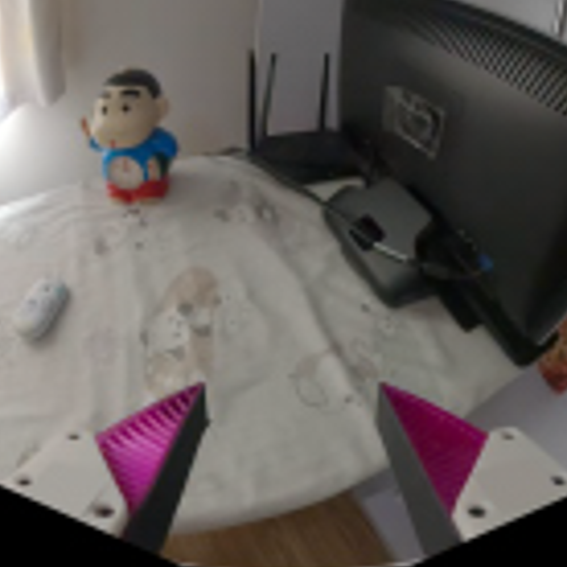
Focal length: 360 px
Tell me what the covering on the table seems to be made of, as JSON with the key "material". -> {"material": "fabric"}
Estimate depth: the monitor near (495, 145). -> Roughly 11.5 inches
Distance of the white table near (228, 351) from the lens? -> Roughly 16.4 inches
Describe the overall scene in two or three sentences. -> A gripper with magenta pads reaches toward a table draped in a pale, patterned cover. A cartoon boy figure in blue and red stands near the back, with a small white object on the left. On the right, a black monitor is seen from behind, beside a router with antennas.
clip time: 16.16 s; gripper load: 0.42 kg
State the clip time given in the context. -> 16.16 s
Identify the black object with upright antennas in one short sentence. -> It is a wireless router.
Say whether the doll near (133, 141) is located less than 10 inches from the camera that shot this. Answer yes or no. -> No
